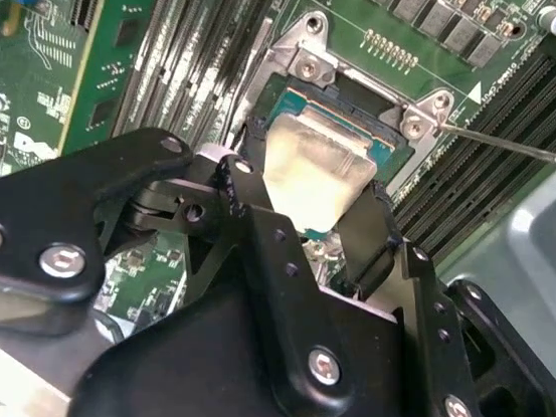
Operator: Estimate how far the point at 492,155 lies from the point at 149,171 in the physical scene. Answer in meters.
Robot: 0.134 m
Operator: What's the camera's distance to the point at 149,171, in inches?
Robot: 3.6 in
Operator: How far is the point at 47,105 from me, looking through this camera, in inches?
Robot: 6.0 in
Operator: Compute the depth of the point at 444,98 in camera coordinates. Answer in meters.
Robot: 0.146 m
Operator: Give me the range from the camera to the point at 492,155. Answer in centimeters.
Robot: 15.8 cm
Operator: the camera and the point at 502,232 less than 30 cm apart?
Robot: yep
